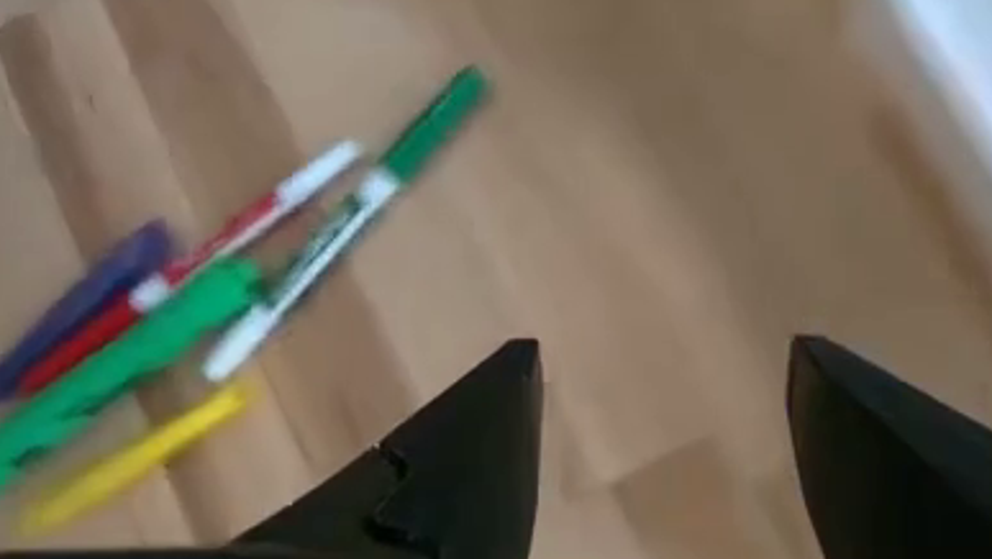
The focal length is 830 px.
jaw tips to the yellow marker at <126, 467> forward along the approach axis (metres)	0.13
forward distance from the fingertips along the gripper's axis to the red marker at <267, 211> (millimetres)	174
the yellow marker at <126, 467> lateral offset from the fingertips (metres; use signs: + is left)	0.16
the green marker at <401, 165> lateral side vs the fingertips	left
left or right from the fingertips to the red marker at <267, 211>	left
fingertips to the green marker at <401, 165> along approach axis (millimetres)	180
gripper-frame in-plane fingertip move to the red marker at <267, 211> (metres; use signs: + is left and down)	[0.12, 0.04]
